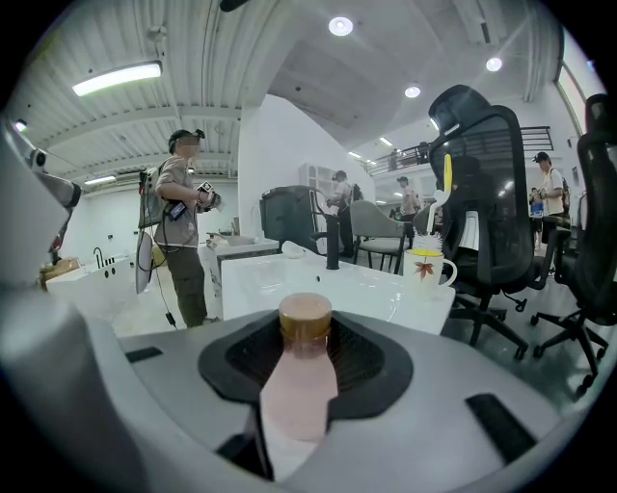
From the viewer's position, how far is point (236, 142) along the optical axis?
2582 millimetres

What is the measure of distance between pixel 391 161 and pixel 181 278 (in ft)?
22.352

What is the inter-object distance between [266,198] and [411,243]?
5.018ft

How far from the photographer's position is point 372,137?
5095 millimetres

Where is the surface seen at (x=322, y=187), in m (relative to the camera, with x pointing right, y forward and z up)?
(0.299, 2.928, 1.159)

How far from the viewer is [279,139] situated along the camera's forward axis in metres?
2.391

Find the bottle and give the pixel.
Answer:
(301,385)

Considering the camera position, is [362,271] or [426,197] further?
[426,197]

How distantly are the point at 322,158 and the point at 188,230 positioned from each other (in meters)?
3.028

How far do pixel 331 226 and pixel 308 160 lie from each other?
9.324ft

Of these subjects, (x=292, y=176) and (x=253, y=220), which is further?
(x=292, y=176)

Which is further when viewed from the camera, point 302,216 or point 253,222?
point 253,222

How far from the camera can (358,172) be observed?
12.108 feet

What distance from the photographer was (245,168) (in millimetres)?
1656

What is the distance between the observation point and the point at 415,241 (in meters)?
0.262

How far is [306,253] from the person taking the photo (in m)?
0.691

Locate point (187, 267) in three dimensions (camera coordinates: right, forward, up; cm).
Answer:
(-81.5, 81.5, -16.6)

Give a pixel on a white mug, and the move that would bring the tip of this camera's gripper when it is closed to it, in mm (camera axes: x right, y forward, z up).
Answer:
[425,271], offset (221, 115, 1)

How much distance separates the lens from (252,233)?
1742 millimetres
